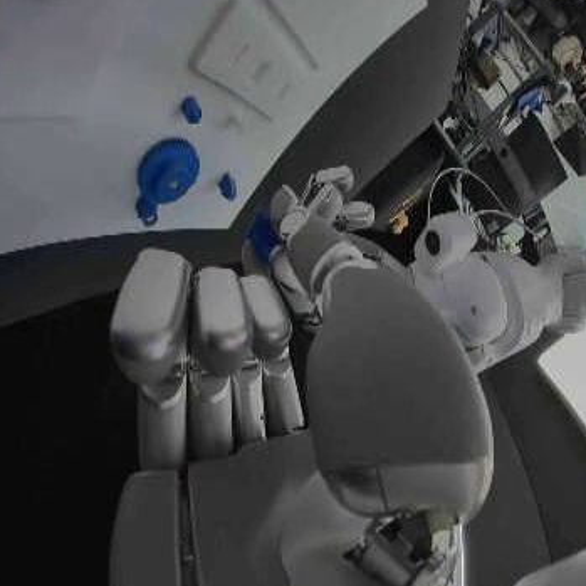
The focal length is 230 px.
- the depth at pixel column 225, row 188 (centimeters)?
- Estimated at 25 centimeters.
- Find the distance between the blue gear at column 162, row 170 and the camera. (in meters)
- 0.17 meters, roughly.
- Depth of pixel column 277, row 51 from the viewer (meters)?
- Approximately 0.15 meters.
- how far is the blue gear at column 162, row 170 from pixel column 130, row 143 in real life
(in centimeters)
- roughly 3 centimeters
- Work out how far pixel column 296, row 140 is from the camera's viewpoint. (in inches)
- Close to 11 inches.
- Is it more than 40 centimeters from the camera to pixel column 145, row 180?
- no
